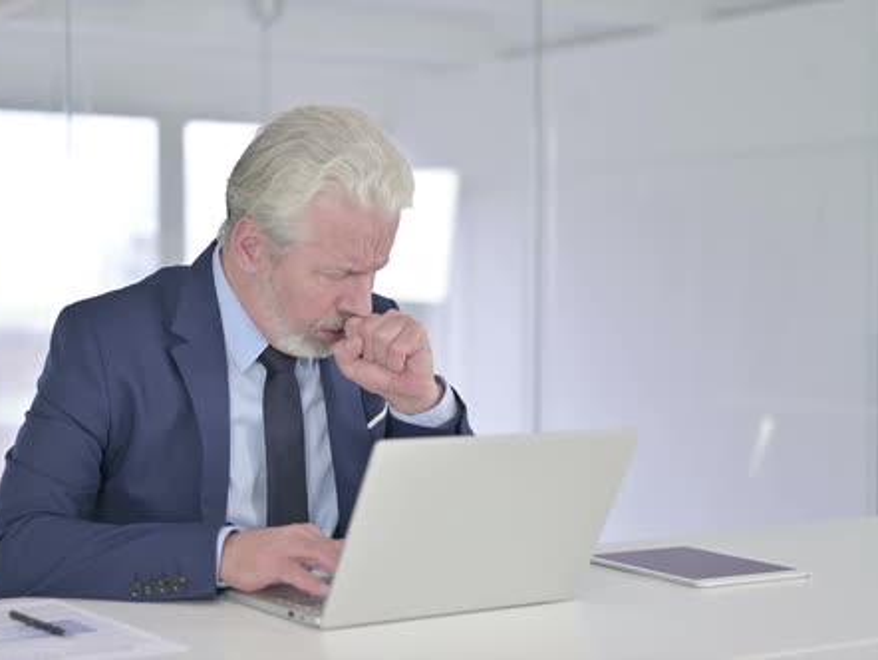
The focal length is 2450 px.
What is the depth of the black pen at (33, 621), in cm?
200.1
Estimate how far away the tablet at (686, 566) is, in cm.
228.7
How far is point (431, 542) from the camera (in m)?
2.000
